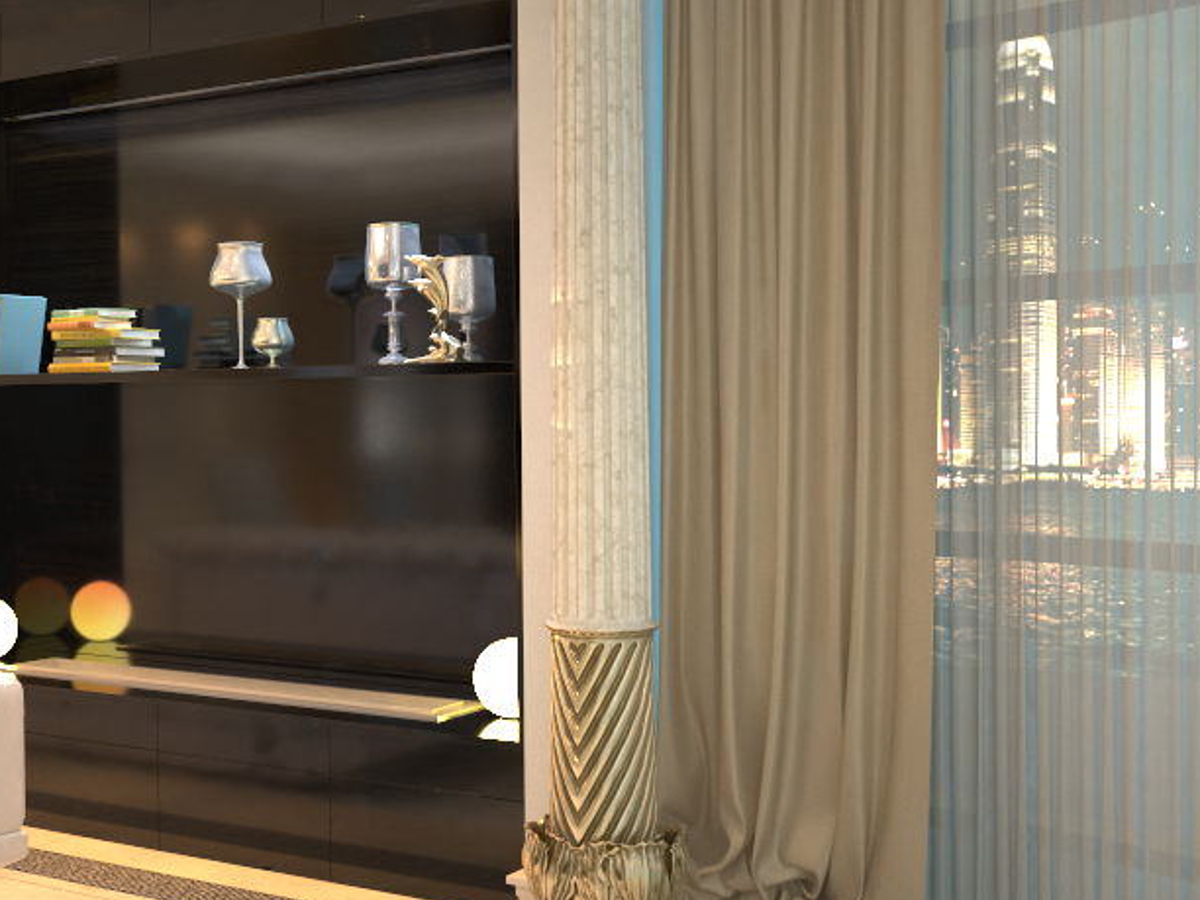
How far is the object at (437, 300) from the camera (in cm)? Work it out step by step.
Edge pixels: (429, 256), (436, 362)
Physical size ≈ 28.6 cm
Size in pixels = √((436 − 429)² + (362 − 256)²) = 106 px
Focal length ≈ 1740 px
Depth = focal length × physical size ÷ size in pixels = 1740 × 28.6 ÷ 106 = 469.5 cm
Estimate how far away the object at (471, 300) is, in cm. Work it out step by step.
Edge pixels: (467, 254), (473, 360)
Physical size ≈ 29.8 cm
Size in pixels = √((473 − 467)² + (360 − 254)²) = 106 px
Depth = focal length × physical size ÷ size in pixels = 1740 × 29.8 ÷ 106 = 489.2 cm
